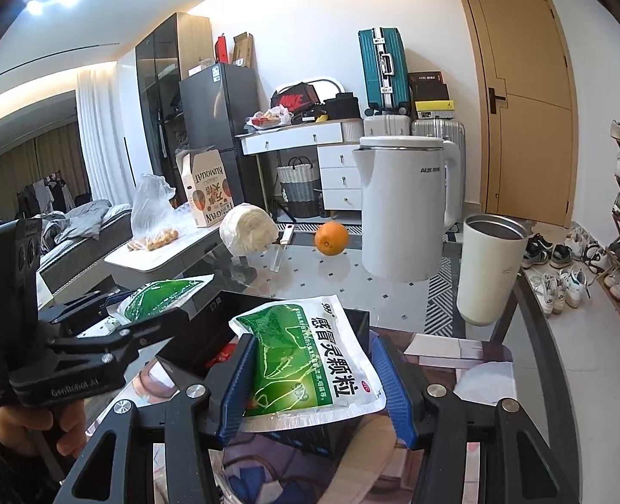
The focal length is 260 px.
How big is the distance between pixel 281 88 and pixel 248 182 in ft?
2.966

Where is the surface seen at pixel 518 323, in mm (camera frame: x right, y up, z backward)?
(289, -91, -268)

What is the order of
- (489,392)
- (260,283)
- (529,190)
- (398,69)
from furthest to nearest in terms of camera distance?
1. (529,190)
2. (398,69)
3. (260,283)
4. (489,392)

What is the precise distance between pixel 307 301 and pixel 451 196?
15.44 inches

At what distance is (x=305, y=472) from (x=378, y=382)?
0.143m

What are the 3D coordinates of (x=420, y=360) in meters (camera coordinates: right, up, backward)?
(0.123, -0.119, -0.254)

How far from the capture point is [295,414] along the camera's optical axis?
89mm

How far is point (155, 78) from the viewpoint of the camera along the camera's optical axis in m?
1.989

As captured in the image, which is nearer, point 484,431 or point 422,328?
point 484,431

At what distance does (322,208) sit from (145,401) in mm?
1921

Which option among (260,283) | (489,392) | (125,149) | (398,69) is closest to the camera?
(489,392)

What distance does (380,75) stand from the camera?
1361mm

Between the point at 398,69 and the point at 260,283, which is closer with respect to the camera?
the point at 260,283

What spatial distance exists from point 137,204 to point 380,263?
1.035 meters

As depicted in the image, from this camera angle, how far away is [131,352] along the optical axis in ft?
0.402

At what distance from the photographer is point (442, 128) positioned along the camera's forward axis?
132.1 centimetres

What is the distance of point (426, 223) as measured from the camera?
1.196 feet

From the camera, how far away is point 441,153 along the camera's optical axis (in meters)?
0.333

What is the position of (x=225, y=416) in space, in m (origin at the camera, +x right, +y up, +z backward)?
(-0.027, -0.050, -0.066)

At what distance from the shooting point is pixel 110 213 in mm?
1478

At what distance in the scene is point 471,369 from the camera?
0.740ft

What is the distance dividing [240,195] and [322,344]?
2.170m

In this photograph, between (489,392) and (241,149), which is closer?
(489,392)
